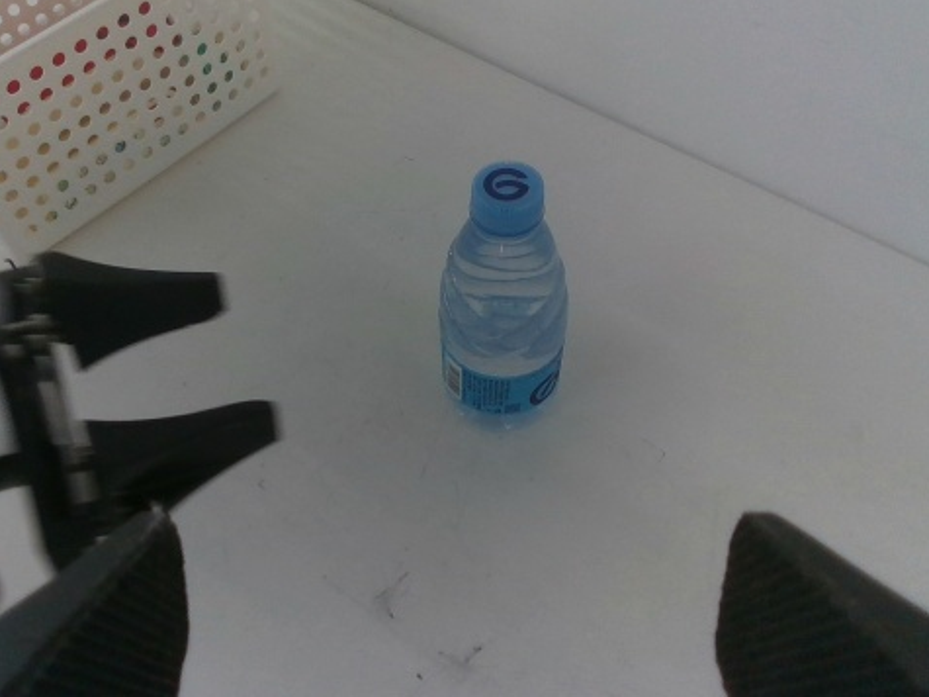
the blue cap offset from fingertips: right 40 mm, then up 2 mm, then forward 301 mm
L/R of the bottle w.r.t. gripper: right
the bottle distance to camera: 422 mm
